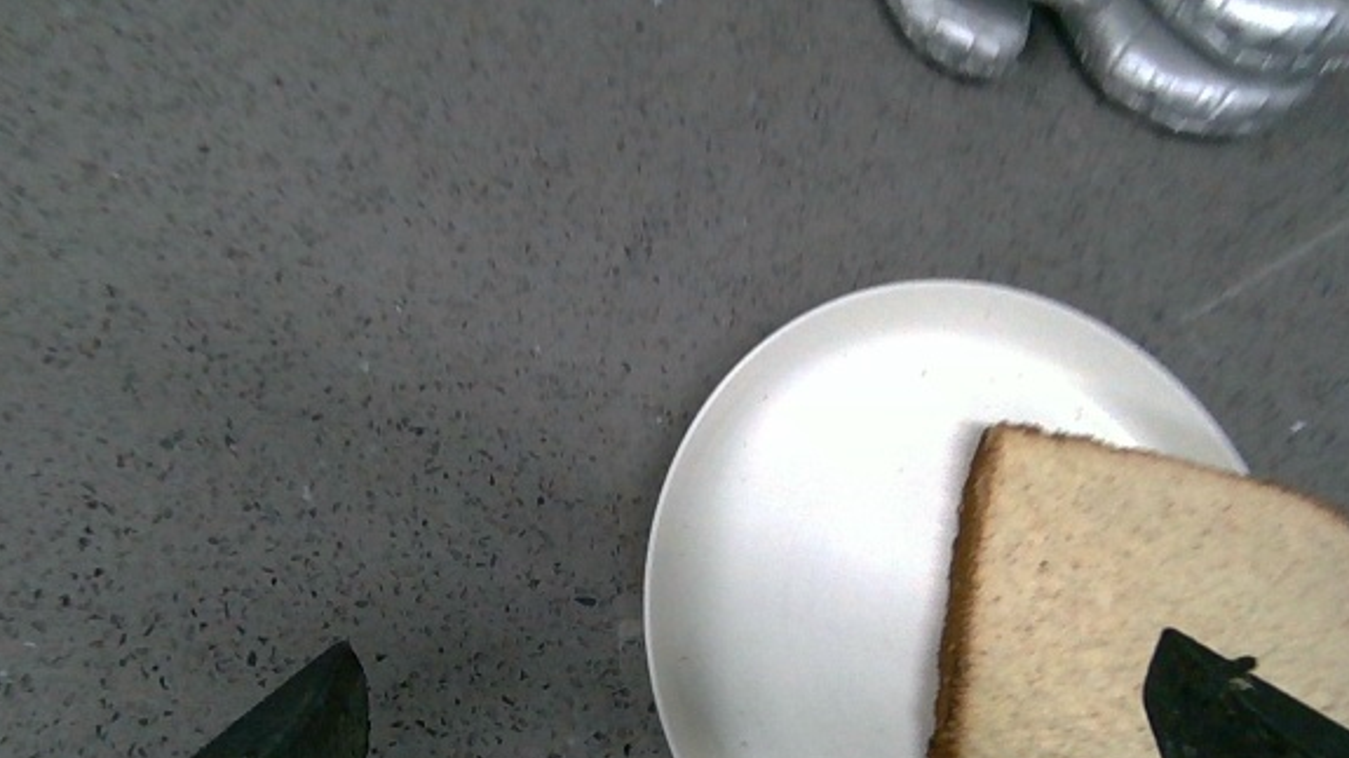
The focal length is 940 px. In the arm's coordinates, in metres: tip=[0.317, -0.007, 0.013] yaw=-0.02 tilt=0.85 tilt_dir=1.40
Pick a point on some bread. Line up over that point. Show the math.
Bread: at (1094, 545)
Going straight down, the gripper lands at: (593, 742)
Offset right in the picture ~ 0.128 m
Offset up in the picture ~ 0.053 m
Picture right, in the arm's axes = (cos(yaw), sin(yaw)) = (cos(-0.02), sin(-0.02)) = (1.000, -0.020)
Picture up, in the arm's axes = (-sin(yaw), cos(yaw)) = (0.020, 1.000)
Move = offset right * picture right + offset up * picture up = 0.128 * (1.000, -0.020) + 0.053 * (0.020, 1.000) = (0.129, 0.050) m
New position = tip + move = (0.317, -0.007) + (0.129, 0.050) = (0.446, 0.043) m
Distance to move = sqrt(0.129**2 + 0.050**2) = 0.138 m
Lined up before moving (within 0.02 m)? 0.138 >= 0.02, so no
